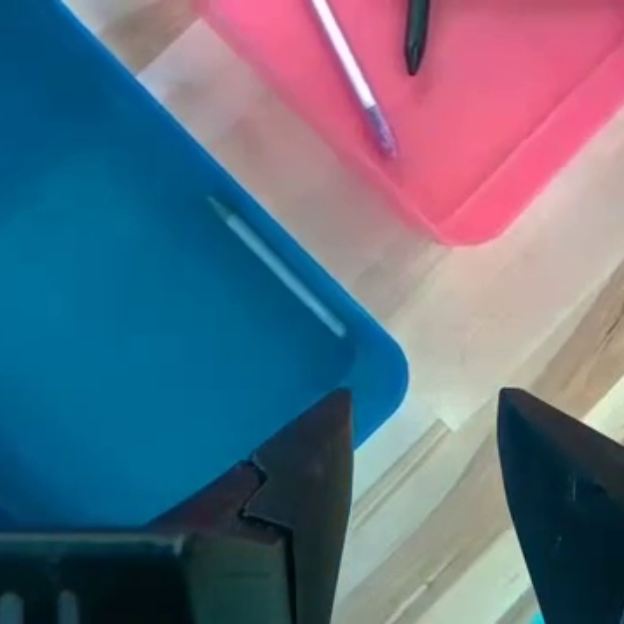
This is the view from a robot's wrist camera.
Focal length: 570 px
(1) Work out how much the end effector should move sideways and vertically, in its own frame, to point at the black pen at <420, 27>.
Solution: right by 0.6 cm and up by 9.3 cm
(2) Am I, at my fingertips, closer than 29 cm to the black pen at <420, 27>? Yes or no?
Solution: yes
